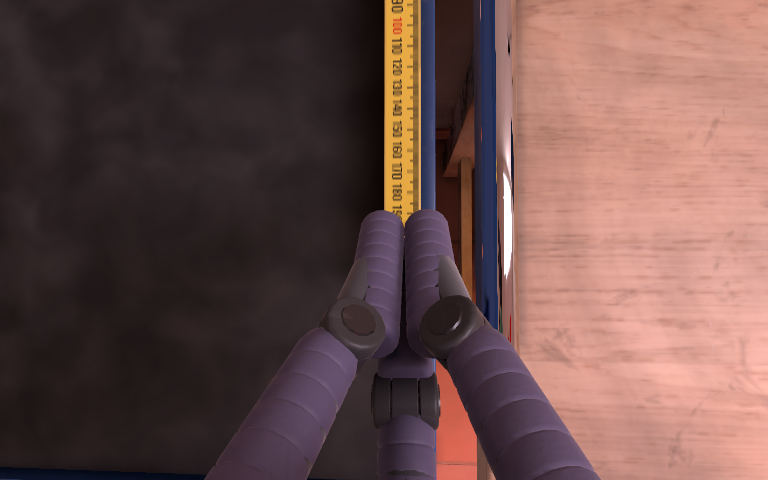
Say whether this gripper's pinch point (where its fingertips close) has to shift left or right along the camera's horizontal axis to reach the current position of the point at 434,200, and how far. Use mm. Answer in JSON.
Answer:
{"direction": "right", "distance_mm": 20}

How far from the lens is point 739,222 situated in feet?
0.961

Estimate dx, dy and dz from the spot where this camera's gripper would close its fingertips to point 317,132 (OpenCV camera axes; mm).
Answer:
(-43, -64, 104)

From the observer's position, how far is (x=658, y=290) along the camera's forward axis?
29.4 cm

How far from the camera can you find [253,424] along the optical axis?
0.068 meters

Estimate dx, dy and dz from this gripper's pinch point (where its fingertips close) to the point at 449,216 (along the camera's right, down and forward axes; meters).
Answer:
(0.177, -0.070, 1.053)

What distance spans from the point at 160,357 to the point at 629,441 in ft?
1.006

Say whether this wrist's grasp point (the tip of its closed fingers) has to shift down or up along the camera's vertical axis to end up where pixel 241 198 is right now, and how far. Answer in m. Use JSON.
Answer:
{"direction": "up", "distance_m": 0.028}

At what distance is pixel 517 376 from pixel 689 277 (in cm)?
29.0

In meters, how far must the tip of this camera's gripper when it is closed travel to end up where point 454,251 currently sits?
1.065

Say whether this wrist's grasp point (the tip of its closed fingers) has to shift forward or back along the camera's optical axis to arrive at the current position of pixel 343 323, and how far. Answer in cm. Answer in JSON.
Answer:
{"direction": "back", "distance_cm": 4.2}

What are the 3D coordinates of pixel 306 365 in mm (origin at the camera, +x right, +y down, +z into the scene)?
(-14, 23, 78)

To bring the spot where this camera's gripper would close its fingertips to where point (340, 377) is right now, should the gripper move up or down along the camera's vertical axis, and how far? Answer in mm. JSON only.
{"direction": "down", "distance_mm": 21}

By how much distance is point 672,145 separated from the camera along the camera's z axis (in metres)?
0.298

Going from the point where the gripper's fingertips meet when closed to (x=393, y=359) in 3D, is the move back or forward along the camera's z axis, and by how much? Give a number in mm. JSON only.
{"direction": "back", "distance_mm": 27}

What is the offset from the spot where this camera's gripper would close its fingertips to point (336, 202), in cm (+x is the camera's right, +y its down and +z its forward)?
(-3.2, -2.5, 10.1)

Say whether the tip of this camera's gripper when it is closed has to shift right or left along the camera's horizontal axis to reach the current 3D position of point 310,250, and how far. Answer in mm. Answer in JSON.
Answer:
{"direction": "left", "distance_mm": 46}

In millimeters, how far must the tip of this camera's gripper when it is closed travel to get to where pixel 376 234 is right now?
14

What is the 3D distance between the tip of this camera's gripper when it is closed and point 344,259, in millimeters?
104

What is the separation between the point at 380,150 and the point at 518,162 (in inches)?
4.87
